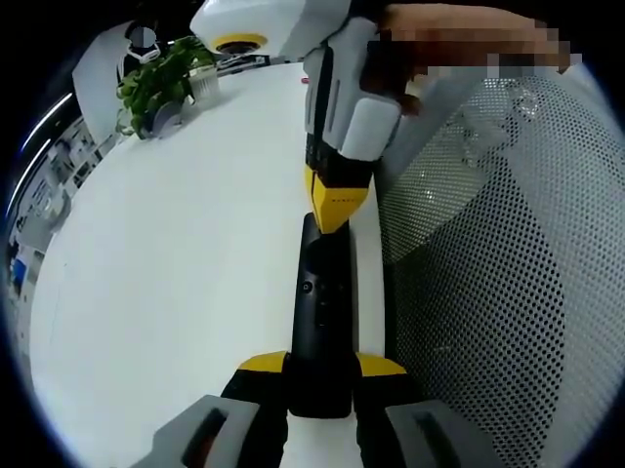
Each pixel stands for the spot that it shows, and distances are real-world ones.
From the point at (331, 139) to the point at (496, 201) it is 12 cm.
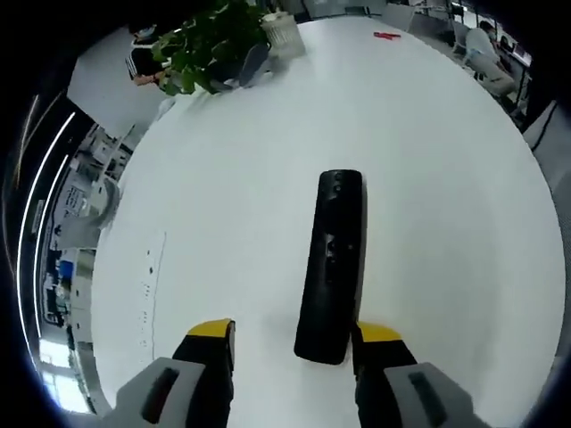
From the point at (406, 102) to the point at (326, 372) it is 32 cm.
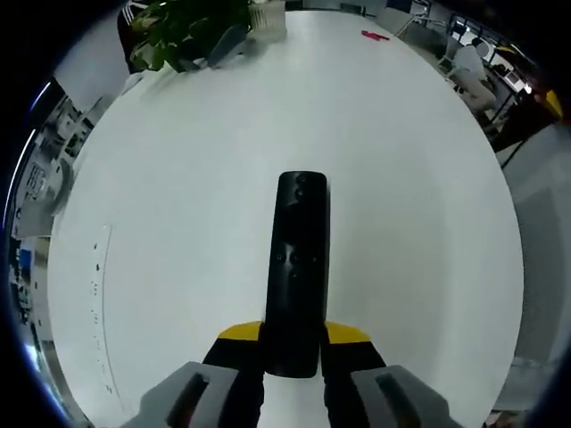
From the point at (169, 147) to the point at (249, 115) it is 11 cm.
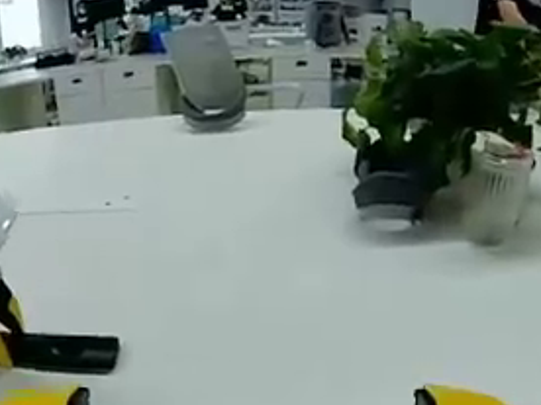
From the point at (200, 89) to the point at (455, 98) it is 124 cm.
